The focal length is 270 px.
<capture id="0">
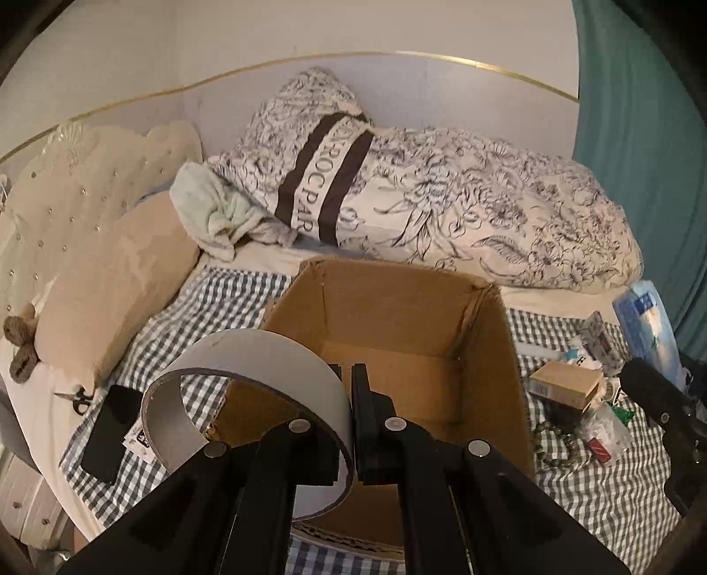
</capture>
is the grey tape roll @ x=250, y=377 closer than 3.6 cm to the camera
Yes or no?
No
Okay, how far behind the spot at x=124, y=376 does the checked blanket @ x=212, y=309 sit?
About 12.5 cm
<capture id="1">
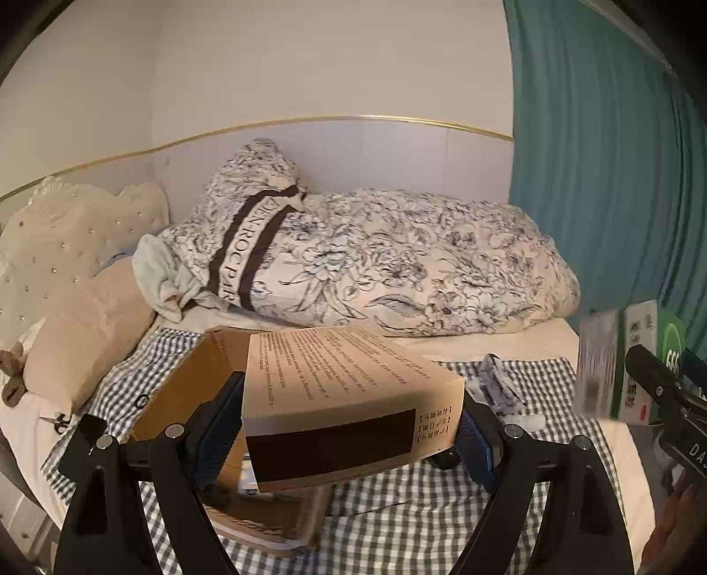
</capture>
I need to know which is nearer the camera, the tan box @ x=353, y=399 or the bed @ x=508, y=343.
The tan box
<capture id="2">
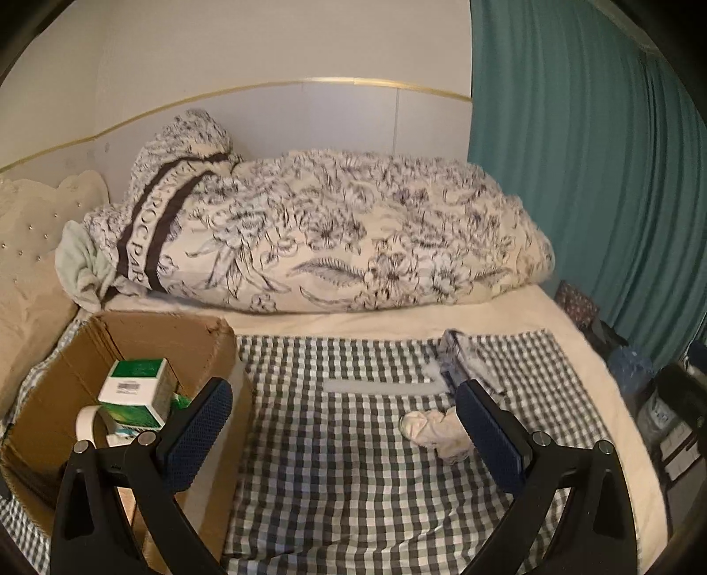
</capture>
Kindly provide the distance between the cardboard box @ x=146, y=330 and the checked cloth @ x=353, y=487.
About 30.5 cm
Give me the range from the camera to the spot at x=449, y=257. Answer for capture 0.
About 49.0 cm
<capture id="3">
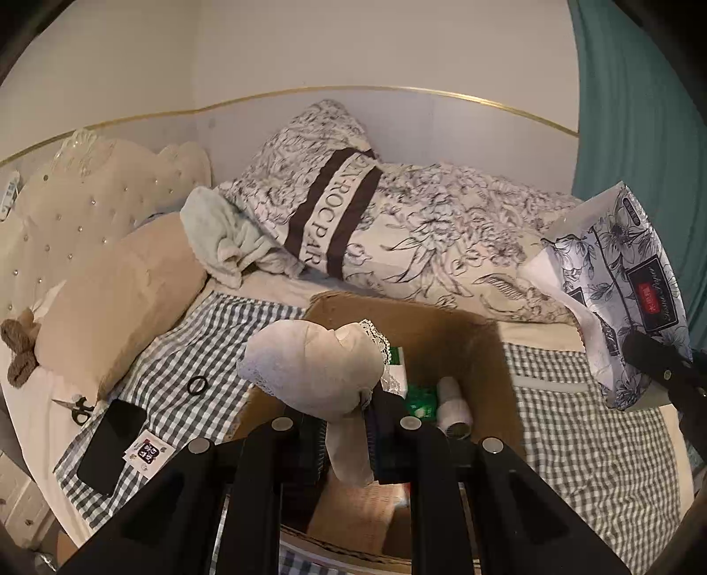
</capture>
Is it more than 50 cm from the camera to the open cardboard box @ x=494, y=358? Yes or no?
No
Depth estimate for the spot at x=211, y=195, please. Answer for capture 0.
About 58.1 cm
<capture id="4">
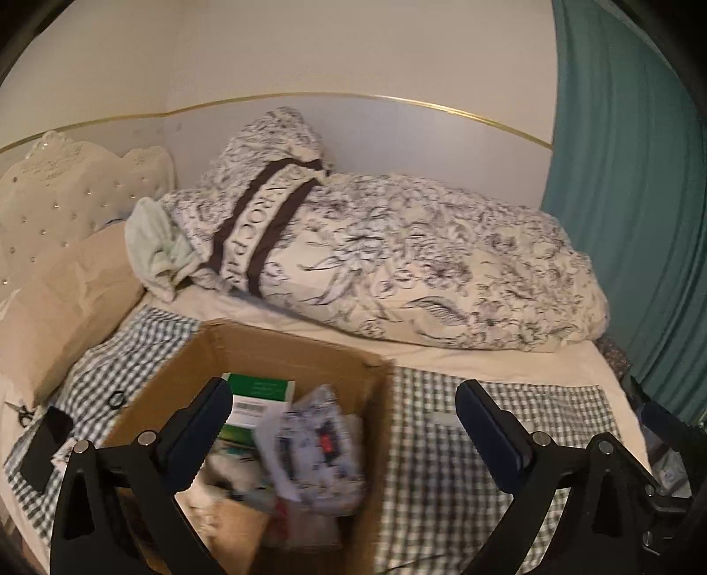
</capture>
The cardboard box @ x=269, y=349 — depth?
About 30.8 cm
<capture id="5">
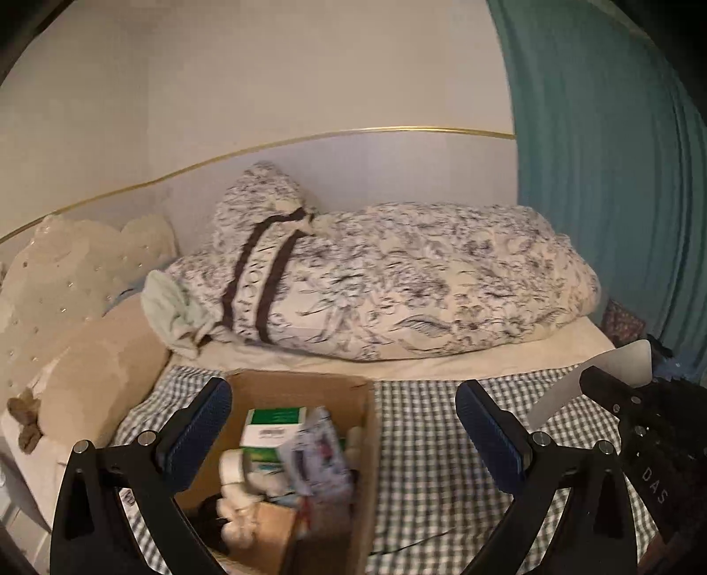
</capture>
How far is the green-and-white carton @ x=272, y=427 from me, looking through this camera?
About 37.1 cm
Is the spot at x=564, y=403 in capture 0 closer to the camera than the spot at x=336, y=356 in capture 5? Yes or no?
Yes
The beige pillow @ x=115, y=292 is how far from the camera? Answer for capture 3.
About 40.3 cm
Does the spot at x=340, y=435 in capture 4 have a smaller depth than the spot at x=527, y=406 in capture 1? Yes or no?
Yes
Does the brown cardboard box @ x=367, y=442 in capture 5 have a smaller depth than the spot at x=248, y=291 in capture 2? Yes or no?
Yes
